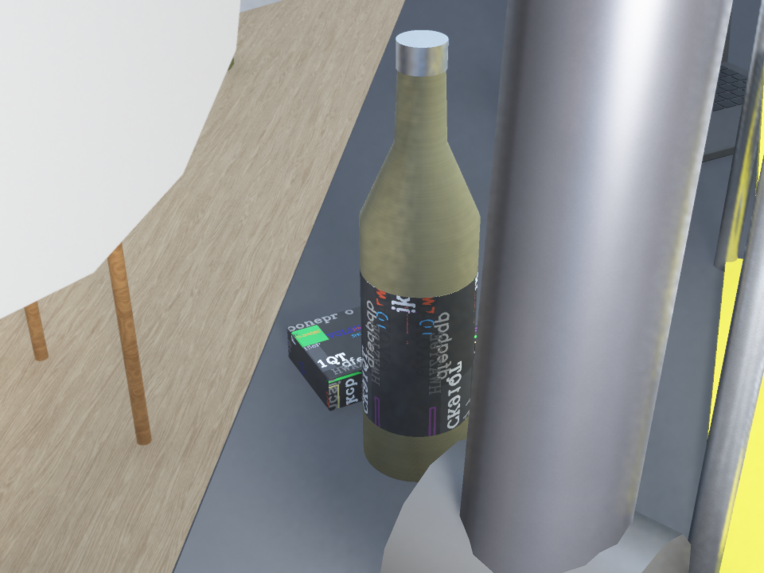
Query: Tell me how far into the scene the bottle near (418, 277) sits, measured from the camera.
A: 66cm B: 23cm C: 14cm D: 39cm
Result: A
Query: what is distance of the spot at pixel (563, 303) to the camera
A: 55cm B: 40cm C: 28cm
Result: B
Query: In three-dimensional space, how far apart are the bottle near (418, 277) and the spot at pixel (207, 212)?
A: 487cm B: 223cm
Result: B
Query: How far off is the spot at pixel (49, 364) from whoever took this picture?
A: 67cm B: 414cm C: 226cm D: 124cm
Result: C
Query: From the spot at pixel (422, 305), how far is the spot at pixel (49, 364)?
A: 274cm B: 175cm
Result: B
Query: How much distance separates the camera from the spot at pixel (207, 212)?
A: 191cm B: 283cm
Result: B
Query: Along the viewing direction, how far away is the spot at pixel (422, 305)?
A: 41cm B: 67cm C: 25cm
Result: B
